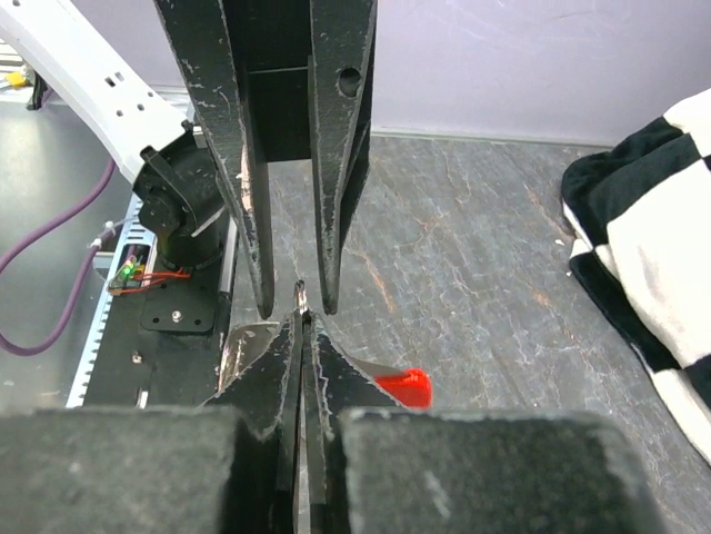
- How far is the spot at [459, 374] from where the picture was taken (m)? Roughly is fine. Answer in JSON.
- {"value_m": 0.47}
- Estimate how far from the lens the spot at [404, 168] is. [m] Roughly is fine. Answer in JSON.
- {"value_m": 0.64}
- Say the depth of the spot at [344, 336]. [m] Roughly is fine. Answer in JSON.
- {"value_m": 0.48}
